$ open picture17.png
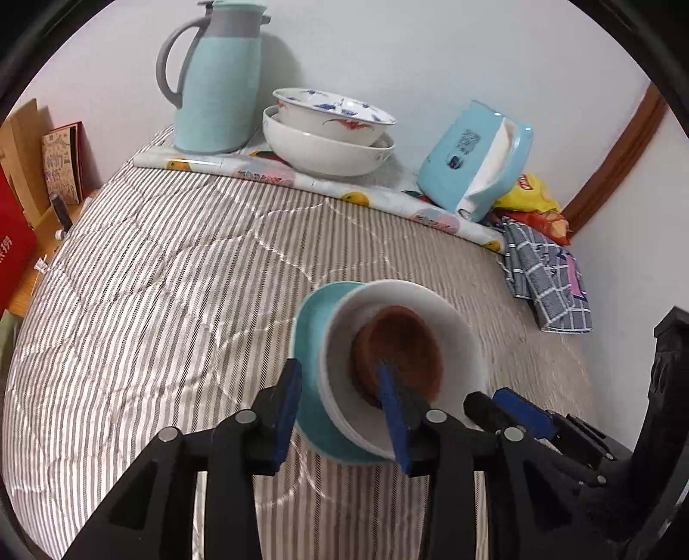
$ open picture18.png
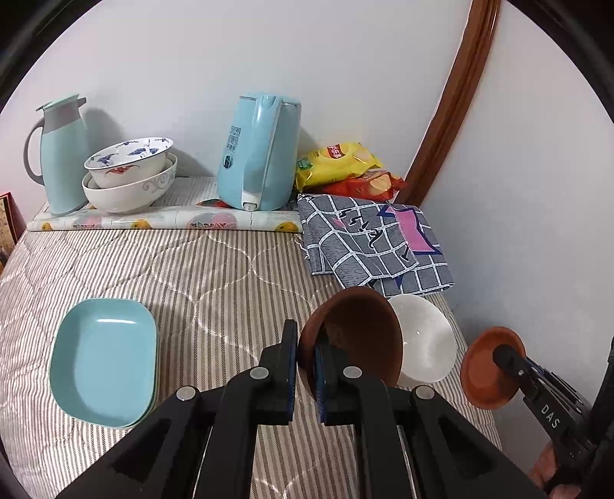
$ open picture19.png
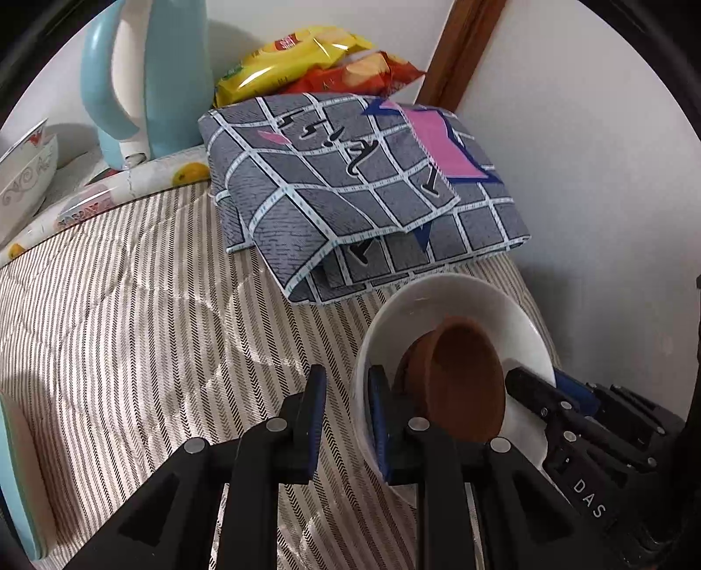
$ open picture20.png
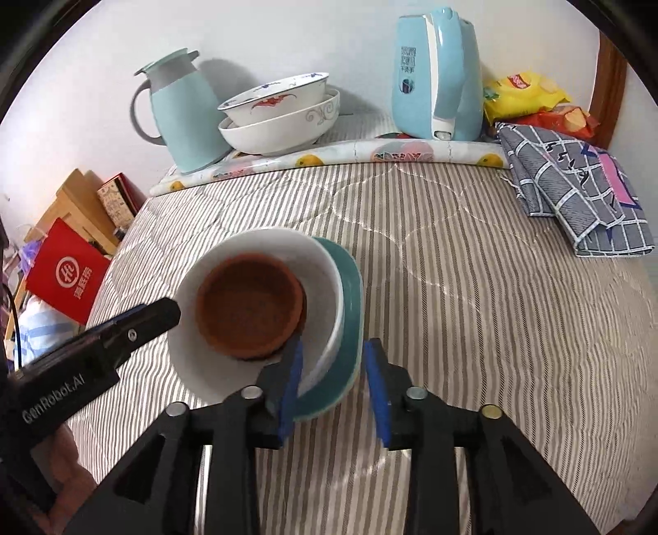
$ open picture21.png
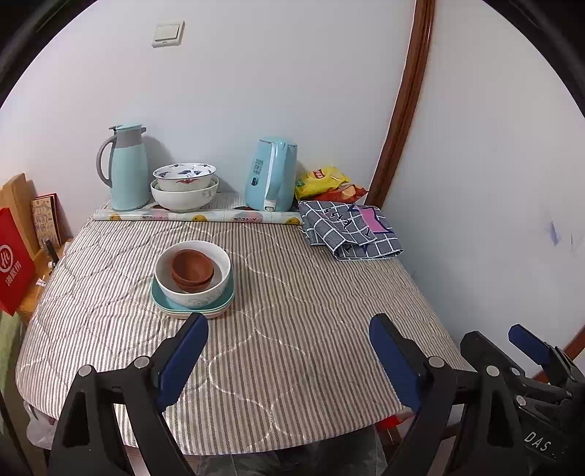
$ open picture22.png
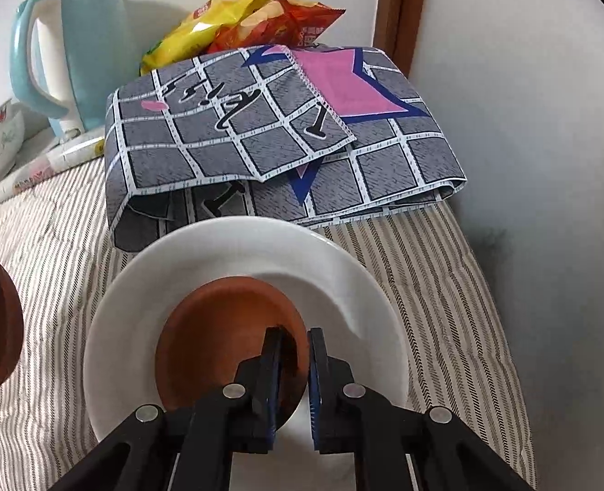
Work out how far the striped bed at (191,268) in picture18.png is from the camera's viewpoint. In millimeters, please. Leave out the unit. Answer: 303
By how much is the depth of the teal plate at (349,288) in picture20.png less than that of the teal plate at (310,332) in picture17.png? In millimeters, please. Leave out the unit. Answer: 30
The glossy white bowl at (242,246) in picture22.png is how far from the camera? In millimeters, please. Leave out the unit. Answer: 119
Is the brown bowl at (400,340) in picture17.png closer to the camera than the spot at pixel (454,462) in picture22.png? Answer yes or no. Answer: no
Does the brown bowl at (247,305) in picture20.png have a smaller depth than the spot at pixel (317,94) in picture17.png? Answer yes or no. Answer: yes
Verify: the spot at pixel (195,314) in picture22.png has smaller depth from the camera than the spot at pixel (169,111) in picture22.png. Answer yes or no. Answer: yes
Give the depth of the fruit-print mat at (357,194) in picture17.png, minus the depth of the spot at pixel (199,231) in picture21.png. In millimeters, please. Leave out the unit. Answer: -189
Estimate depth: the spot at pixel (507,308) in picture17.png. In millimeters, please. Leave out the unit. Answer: 339
